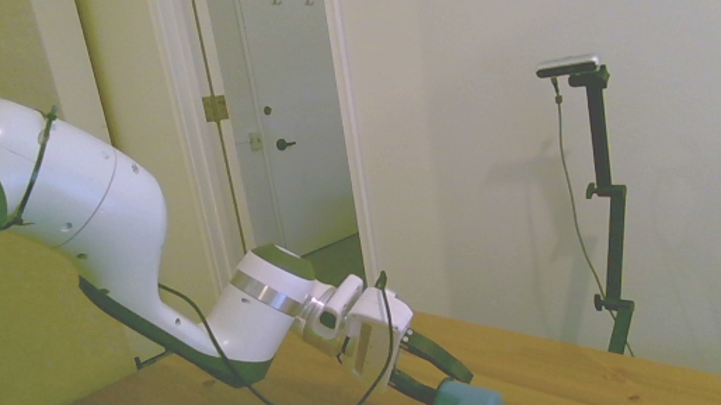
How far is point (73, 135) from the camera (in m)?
0.48
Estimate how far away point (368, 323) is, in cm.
70.3
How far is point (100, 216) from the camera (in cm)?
48.8
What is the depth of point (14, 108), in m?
0.45
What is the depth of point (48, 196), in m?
0.46
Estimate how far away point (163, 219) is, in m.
0.54
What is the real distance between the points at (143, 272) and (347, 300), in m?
0.25
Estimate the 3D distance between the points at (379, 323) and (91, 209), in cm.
34.4
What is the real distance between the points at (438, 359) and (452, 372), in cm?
2.3
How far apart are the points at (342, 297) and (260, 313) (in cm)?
10.4
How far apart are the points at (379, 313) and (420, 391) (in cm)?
16.1
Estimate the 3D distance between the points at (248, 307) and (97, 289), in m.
0.17
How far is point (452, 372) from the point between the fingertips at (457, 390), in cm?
5.3
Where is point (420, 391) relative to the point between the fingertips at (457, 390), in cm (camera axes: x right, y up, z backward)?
-4.8, -1.2, -3.5
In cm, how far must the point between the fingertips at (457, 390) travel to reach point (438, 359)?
6.7
